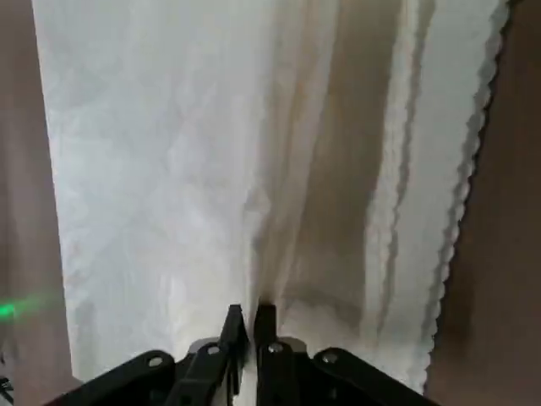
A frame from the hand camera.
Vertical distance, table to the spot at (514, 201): 0.0 cm.
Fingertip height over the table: 1.5 cm.
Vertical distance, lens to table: 11.9 cm.
